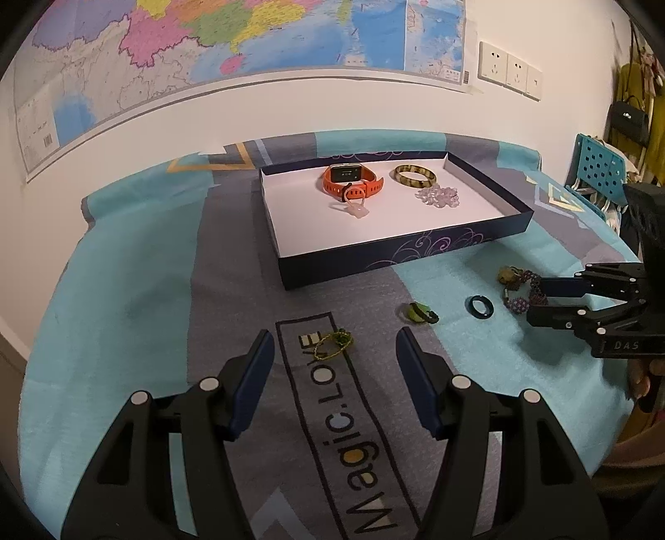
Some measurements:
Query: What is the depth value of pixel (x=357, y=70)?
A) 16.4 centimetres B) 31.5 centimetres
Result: B
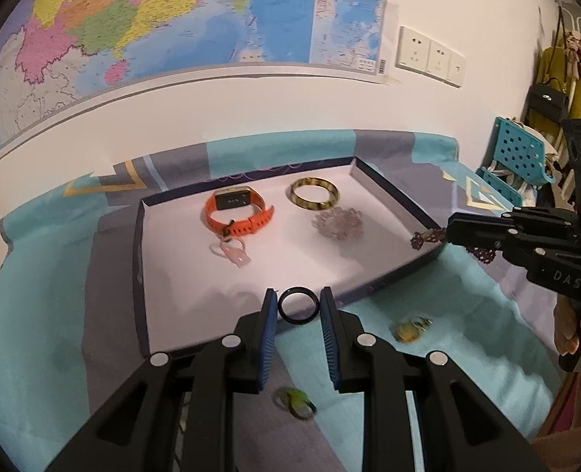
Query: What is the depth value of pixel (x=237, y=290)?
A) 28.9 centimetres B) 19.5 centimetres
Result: B
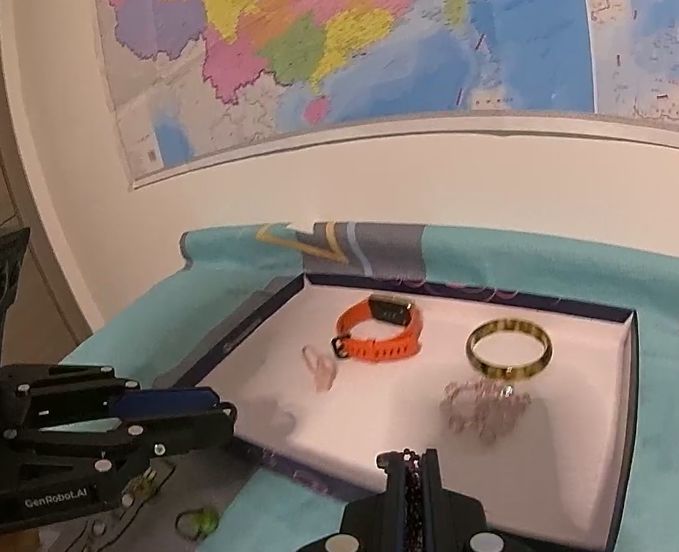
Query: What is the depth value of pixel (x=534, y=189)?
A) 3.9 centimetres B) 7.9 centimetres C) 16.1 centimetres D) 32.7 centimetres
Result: D
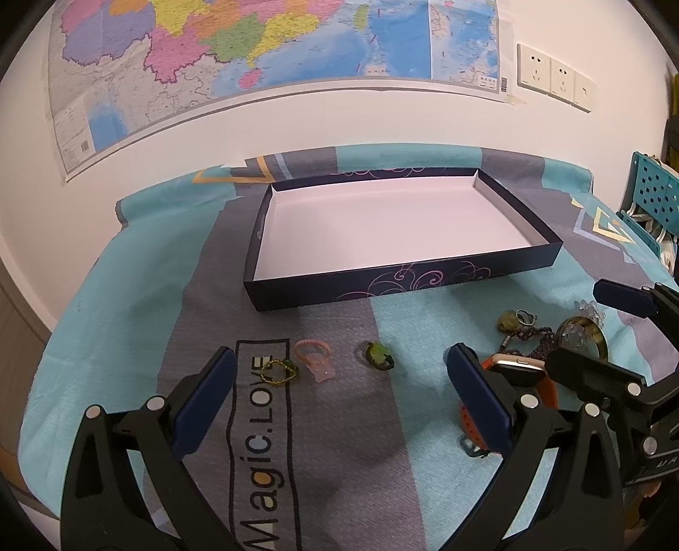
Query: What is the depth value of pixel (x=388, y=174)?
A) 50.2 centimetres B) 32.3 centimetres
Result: B
